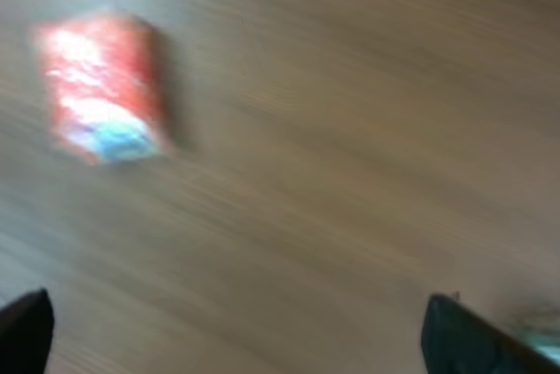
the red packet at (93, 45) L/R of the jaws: left
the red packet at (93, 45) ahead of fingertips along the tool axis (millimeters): 177
